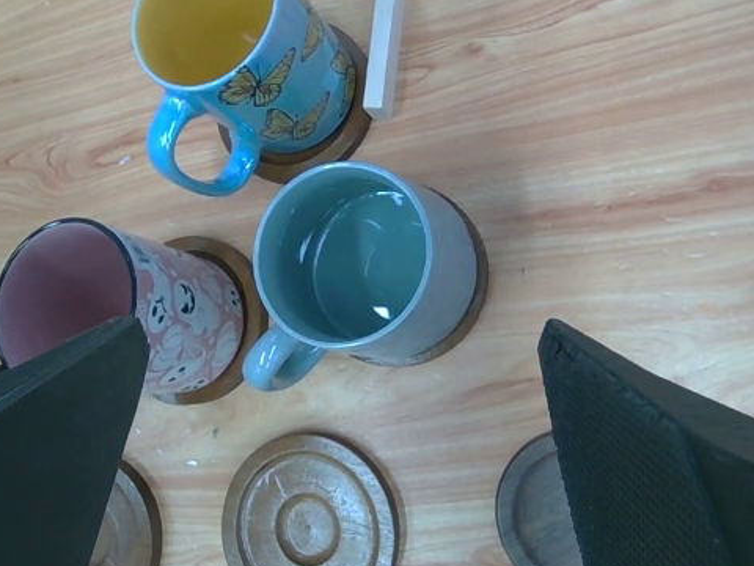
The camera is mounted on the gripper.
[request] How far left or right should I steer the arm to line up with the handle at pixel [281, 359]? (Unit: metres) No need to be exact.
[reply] left: 0.03
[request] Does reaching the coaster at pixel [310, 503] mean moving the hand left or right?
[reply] left
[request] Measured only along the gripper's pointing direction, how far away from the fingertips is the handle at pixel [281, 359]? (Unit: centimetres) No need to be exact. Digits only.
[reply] 9
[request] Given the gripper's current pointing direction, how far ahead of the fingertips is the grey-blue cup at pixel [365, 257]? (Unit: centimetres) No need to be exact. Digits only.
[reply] 17
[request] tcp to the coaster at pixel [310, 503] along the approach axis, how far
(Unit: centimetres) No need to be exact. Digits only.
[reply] 6
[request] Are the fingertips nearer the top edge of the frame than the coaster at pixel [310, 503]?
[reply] yes
